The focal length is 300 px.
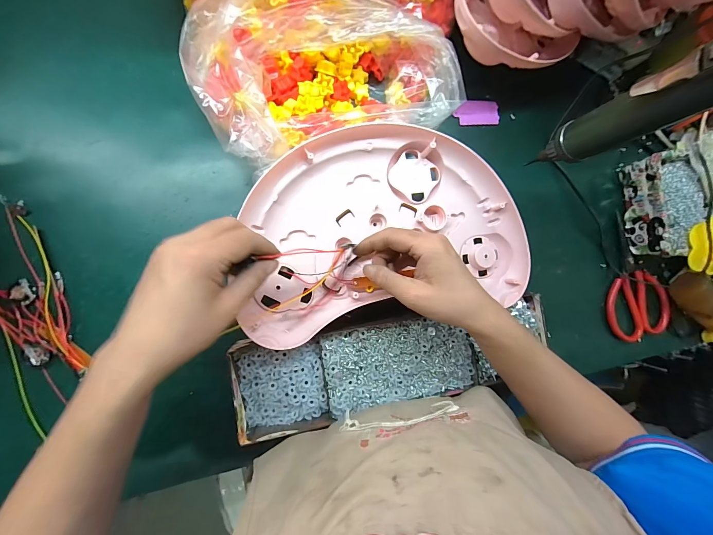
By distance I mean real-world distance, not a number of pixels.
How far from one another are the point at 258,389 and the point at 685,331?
2.170 ft

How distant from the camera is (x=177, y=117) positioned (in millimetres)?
367

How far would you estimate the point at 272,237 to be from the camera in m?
0.345

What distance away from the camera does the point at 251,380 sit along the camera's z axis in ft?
1.142

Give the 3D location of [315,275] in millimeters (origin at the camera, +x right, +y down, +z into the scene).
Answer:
(-48, 9, 348)

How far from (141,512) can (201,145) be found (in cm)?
119.0

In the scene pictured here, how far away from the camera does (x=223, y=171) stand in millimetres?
371

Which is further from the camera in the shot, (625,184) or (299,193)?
(625,184)

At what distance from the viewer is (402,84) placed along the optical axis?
0.397 metres

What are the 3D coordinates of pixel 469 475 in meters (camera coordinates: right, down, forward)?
(0.072, 0.132, 0.193)

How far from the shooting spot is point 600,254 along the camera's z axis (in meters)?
0.463

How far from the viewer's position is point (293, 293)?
1.131ft

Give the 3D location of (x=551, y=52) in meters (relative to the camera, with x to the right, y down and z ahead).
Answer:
(0.272, -0.301, 0.423)

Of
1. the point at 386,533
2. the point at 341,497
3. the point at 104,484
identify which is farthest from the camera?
the point at 104,484

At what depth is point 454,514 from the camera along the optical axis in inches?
6.87

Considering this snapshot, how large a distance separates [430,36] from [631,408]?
1.191m

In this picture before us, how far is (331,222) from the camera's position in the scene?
35.5 centimetres

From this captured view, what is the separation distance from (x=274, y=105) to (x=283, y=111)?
0.050ft

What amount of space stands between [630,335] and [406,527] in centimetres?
49.6

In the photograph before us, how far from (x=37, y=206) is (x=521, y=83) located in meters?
0.643

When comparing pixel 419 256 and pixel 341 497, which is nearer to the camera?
pixel 341 497

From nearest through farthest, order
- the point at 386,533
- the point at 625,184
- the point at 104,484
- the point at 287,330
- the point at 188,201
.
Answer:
the point at 386,533
the point at 104,484
the point at 287,330
the point at 188,201
the point at 625,184

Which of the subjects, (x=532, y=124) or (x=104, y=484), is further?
(x=532, y=124)
